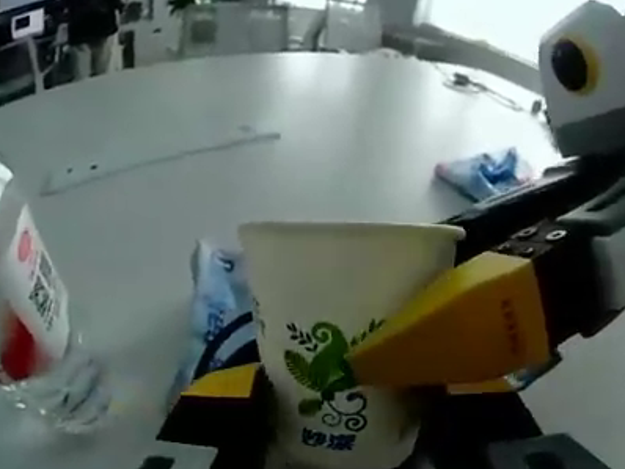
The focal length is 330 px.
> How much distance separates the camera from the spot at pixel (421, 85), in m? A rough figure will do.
0.79
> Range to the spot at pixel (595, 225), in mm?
61
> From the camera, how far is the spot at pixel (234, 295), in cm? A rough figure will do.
19
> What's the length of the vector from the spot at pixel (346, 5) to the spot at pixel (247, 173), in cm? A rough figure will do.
202
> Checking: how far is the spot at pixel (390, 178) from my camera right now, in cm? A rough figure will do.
35
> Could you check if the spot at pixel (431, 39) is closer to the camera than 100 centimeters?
No
